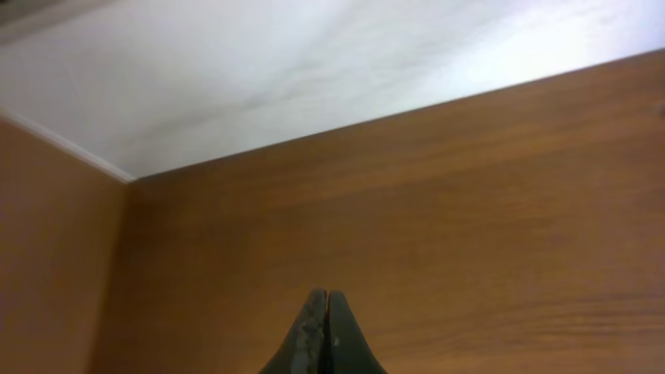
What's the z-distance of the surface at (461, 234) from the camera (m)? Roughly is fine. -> 0.53 meters.
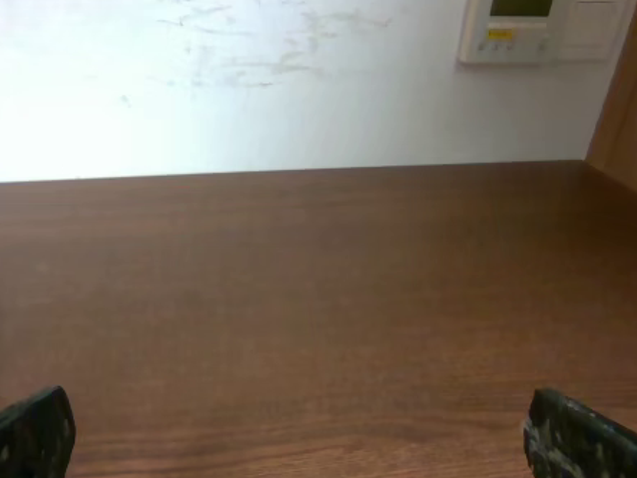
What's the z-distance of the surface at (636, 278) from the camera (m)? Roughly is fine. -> 0.46 meters.
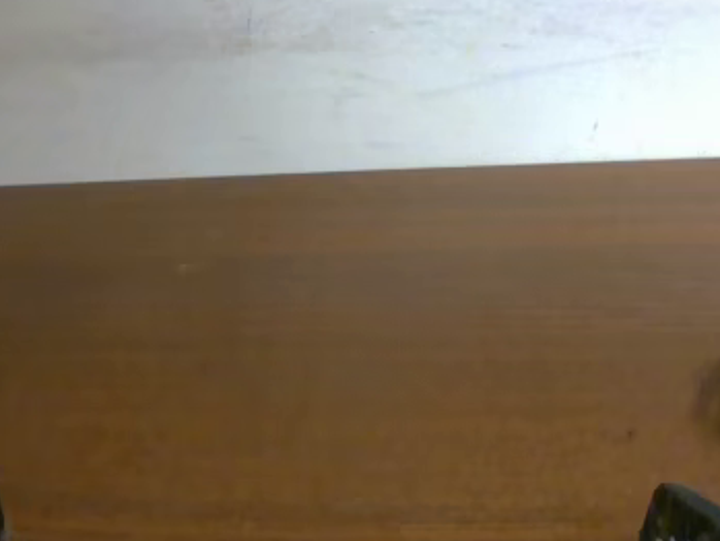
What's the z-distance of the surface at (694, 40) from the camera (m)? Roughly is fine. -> 0.56 meters.
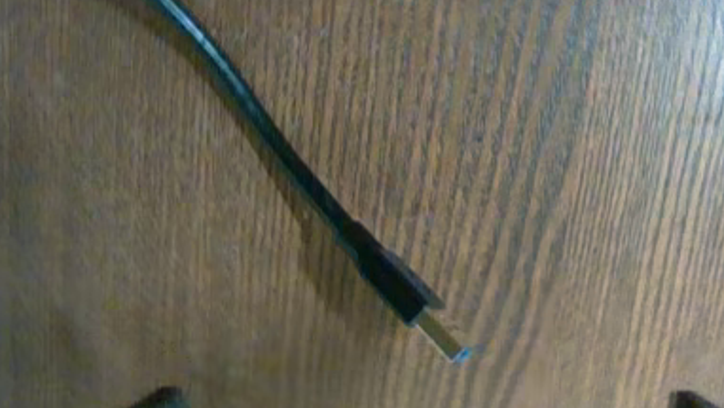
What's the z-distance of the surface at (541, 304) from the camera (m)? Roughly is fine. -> 0.16 meters.
